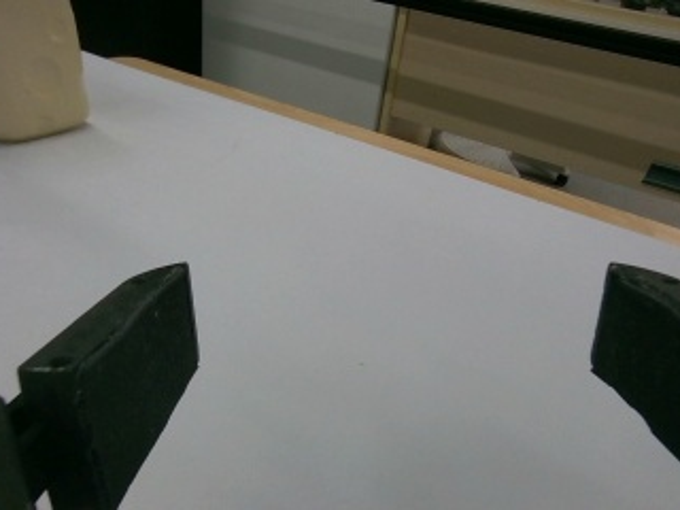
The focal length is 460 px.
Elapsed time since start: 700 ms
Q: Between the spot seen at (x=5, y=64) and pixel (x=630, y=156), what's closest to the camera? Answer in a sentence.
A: Pretty sure it's the spot seen at (x=5, y=64).
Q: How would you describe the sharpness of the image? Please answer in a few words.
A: Somewhat soft and slightly blurry
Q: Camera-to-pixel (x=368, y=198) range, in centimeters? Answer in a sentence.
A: Pixel (x=368, y=198) sits about 35.0 centimeters away.
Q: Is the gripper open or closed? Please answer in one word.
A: Open
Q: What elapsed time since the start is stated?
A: The stated elapsed time is 700 ms.
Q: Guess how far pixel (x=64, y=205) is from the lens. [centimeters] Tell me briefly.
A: Estimated at 29.0 centimeters.
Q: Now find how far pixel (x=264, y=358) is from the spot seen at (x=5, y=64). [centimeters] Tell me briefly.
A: Somewhere around 28.7 centimeters.
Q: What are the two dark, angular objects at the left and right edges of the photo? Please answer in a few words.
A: The gripper's jaws
